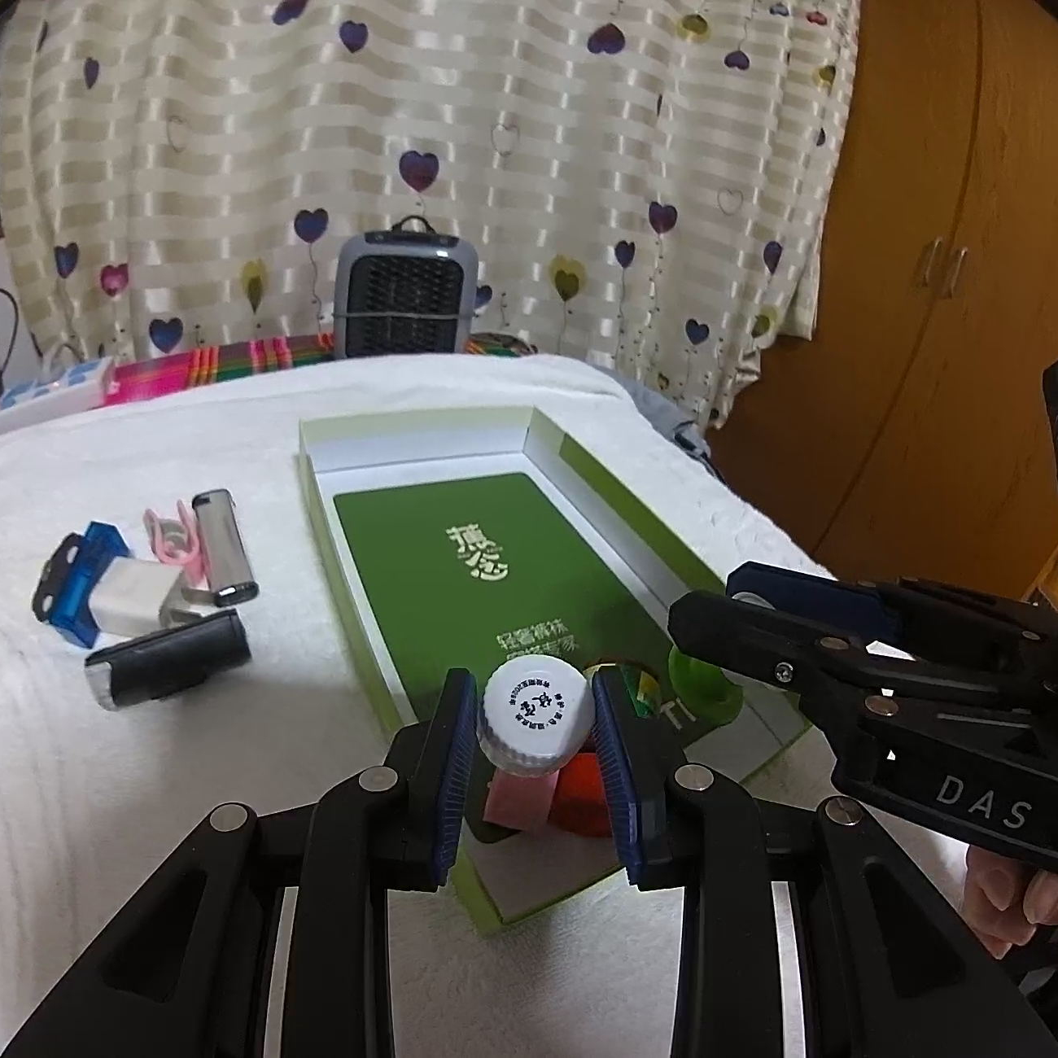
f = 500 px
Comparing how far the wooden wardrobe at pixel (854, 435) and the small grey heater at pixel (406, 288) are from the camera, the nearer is the small grey heater.
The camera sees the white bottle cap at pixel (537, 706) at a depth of eleven centimetres.
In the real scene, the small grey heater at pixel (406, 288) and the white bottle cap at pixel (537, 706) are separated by thirty-six centimetres, point to point.
